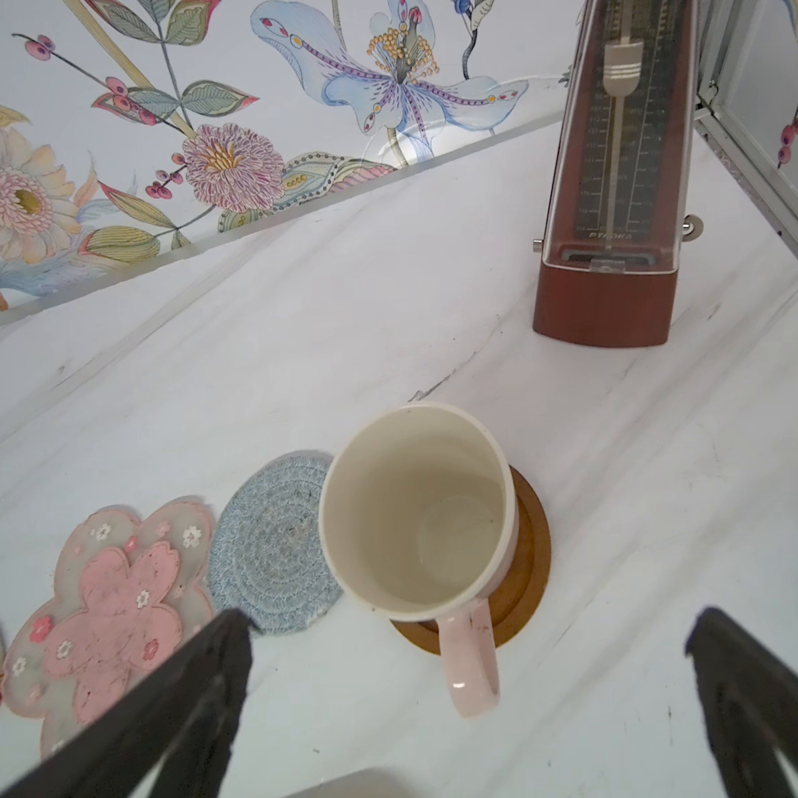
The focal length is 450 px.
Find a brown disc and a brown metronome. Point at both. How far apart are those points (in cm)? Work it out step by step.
Brown disc: pixel (515, 598), depth ≈ 24.9 cm
Brown metronome: pixel (618, 226), depth ≈ 25.2 cm
Offset in the image plane ≈ 20.3 cm
Depth offset = 25.2 − 24.9 = 0.3 cm
Total distance = √(offset in the image plane² + depth offset²) = √(20.3² + 0.3²) = 20.3 cm
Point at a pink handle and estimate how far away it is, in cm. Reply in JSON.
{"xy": [466, 643], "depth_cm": 17.0}
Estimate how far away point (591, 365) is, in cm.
31.1
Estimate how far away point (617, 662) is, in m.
0.237
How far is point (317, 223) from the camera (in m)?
0.423
